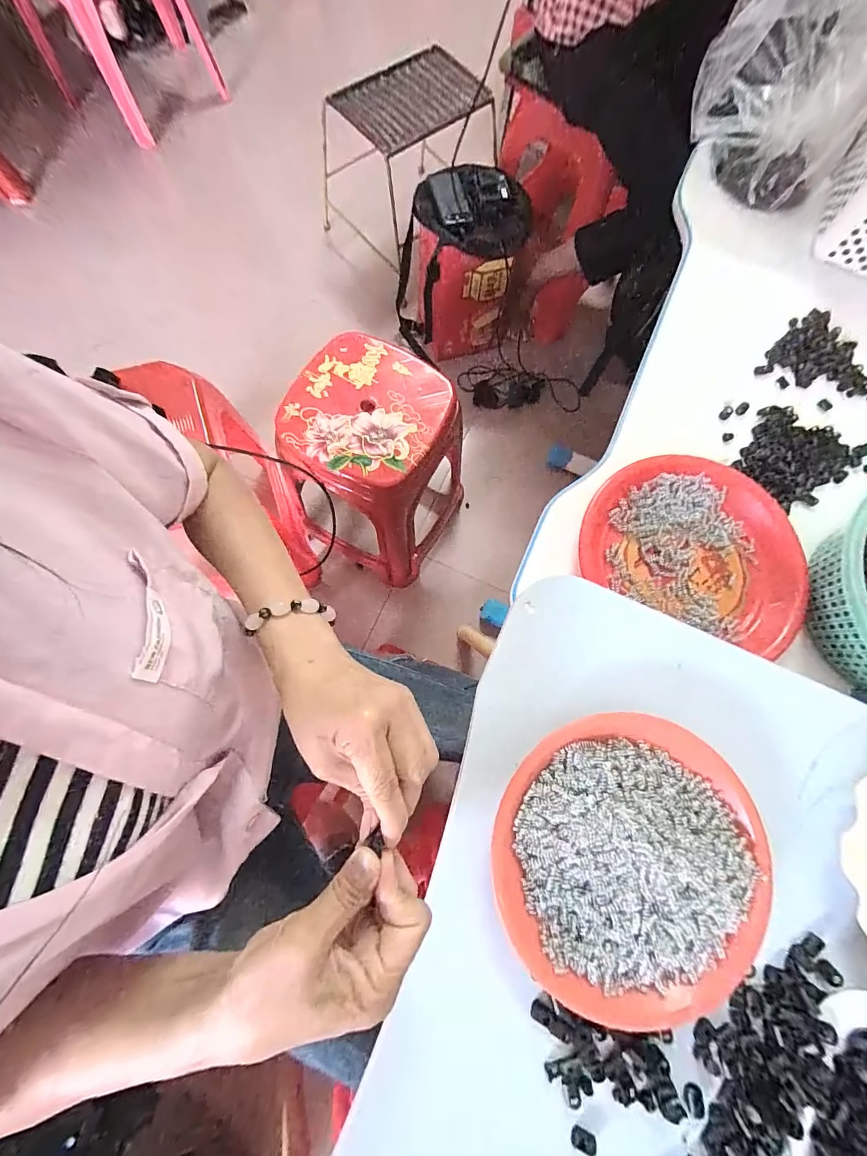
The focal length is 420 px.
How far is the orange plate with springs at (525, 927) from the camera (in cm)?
30.8
